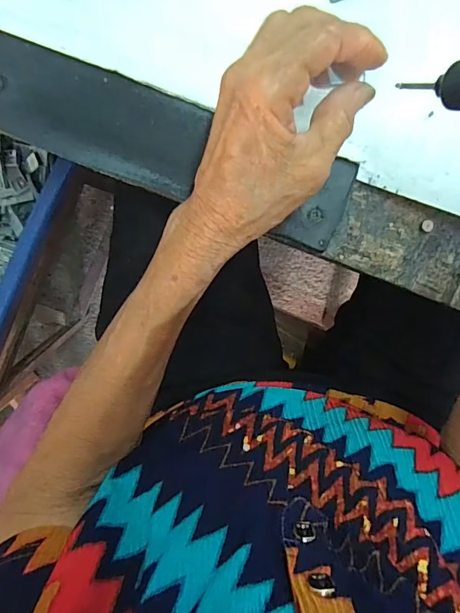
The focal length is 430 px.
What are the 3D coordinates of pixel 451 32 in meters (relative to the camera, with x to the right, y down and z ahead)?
(0.135, -0.167, 0.252)

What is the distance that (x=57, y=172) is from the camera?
34.5 centimetres

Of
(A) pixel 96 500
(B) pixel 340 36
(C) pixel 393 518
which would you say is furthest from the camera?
(A) pixel 96 500

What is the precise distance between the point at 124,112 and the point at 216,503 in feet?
0.720

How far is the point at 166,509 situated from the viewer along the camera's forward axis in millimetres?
243

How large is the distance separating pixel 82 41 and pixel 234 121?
11.2 cm

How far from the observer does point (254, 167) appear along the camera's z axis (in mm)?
191

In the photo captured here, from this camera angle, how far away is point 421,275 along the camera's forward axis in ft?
0.925

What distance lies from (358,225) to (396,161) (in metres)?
0.045

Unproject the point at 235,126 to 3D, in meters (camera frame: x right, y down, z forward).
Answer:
(0.002, -0.079, 0.184)

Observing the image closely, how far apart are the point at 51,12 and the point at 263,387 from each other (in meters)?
0.274

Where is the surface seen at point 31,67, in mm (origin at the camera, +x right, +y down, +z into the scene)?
(-107, -129, 227)

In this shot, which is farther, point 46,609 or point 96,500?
point 96,500

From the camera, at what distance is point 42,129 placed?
0.232 m

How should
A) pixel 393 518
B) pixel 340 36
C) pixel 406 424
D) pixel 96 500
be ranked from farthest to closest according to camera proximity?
pixel 406 424 > pixel 96 500 > pixel 393 518 > pixel 340 36

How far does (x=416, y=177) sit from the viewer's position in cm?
26.2

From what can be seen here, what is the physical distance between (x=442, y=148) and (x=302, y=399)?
0.636 ft

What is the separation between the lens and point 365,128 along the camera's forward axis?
0.261 meters

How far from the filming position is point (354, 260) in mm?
275

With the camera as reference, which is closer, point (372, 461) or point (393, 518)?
point (393, 518)

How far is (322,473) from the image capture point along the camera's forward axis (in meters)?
0.250

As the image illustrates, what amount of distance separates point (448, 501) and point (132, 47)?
0.310 meters
